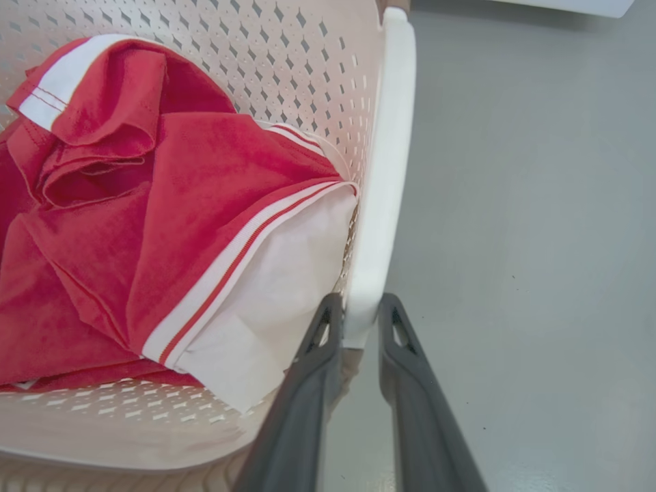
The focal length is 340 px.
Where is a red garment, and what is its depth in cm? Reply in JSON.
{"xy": [125, 183], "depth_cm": 17.7}
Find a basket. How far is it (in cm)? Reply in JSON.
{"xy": [310, 63], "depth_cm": 18.0}
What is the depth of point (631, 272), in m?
0.231
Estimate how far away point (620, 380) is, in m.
0.219
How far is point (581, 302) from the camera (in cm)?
22.8
